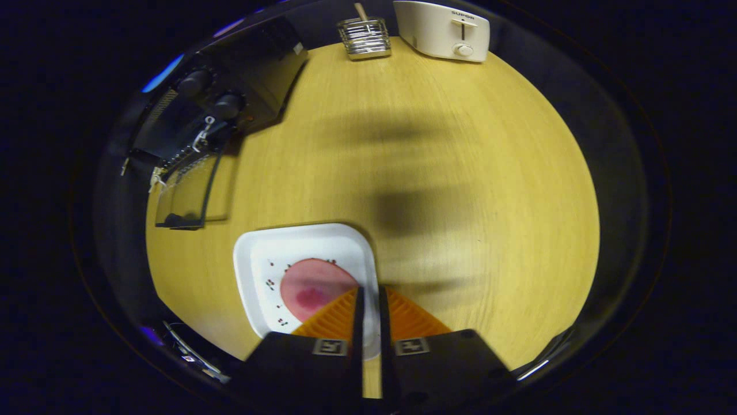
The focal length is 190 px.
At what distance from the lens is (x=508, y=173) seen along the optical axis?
15.1 cm

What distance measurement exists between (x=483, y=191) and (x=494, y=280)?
0.10 m

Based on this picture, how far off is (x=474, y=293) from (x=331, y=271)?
13.7cm

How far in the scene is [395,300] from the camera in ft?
0.41

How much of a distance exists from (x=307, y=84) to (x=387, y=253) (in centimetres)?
29.4

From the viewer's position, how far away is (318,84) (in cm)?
20.3

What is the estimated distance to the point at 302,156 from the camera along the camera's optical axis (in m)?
0.19

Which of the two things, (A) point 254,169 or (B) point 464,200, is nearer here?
(B) point 464,200

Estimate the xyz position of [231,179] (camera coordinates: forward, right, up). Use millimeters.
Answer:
(202, -197, 56)

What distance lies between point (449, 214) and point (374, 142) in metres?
0.11

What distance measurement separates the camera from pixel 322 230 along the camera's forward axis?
0.17 meters

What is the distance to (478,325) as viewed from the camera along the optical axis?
0.14 m

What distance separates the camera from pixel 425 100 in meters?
0.17

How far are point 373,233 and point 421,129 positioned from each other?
12.6 centimetres

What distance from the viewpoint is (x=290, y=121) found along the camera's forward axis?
0.20 metres

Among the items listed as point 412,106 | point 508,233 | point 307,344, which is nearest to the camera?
point 307,344

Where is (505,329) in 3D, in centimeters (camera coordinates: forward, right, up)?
(13.1, 14.6, -14.6)

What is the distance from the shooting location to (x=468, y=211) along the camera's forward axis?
0.15 m

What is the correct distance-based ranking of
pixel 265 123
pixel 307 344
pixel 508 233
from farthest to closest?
pixel 265 123, pixel 508 233, pixel 307 344

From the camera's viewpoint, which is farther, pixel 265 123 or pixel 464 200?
pixel 265 123

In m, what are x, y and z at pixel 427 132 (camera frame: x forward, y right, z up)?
(0.168, 0.054, 0.095)

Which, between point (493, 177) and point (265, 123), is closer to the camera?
point (493, 177)
